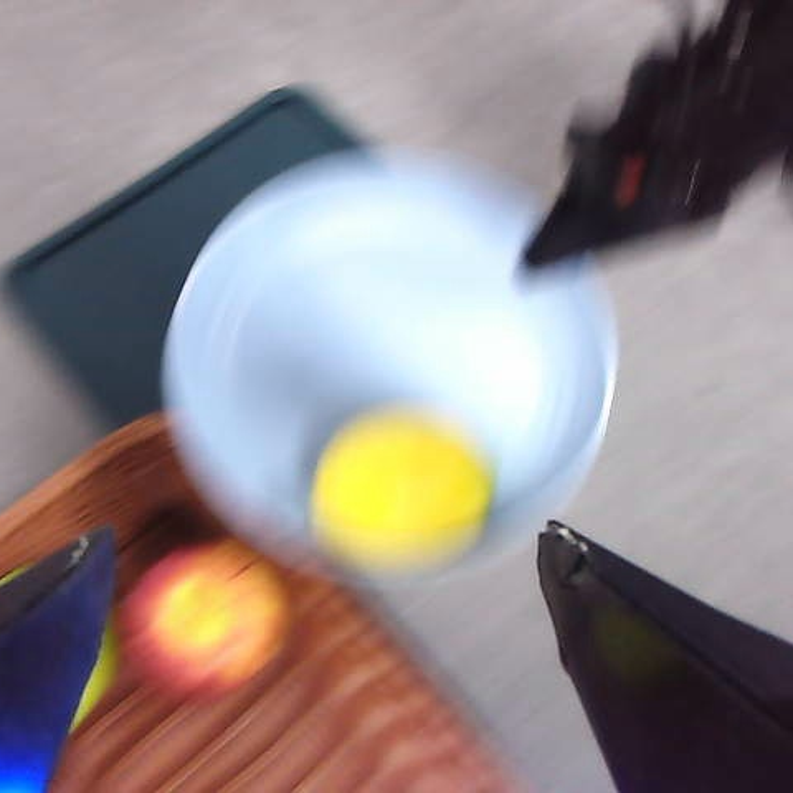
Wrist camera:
Left of the end effector or right of it, where's the black tray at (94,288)?
Left.
How far forward of the tool tip is the black tray, along the tool axis?
38.9 centimetres.
